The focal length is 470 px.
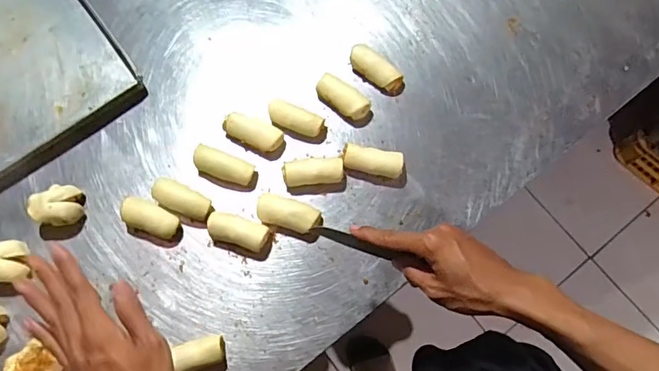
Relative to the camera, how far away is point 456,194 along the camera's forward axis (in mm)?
648

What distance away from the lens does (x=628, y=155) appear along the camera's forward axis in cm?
147.4

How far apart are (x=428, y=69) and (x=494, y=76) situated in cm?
9.8

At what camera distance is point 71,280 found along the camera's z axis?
1.359 feet

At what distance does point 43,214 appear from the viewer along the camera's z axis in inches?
23.92

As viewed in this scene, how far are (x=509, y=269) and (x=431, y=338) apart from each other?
983 millimetres

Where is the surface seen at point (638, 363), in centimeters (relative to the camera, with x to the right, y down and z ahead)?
(25.3, 14.5, 38.6)

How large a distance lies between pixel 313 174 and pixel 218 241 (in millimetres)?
156

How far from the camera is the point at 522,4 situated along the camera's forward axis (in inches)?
29.10

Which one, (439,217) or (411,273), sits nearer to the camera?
(411,273)

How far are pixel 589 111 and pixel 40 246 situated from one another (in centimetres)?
79.0

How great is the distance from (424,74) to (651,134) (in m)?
1.006

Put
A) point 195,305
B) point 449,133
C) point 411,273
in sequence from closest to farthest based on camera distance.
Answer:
point 411,273 < point 195,305 < point 449,133

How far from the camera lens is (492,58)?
0.711 m

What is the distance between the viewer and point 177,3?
74.9 centimetres

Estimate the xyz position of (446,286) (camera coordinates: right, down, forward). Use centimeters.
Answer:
(11.3, 9.8, 45.8)

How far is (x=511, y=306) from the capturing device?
1.395 feet

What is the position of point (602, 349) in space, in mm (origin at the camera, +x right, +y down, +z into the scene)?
(227, 136, 393)

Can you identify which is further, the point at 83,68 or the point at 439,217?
the point at 83,68

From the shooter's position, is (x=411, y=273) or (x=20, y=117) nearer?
(x=411, y=273)

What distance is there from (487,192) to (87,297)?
1.629 feet

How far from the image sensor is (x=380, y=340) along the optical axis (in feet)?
4.513

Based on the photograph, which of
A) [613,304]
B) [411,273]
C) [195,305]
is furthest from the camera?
[613,304]
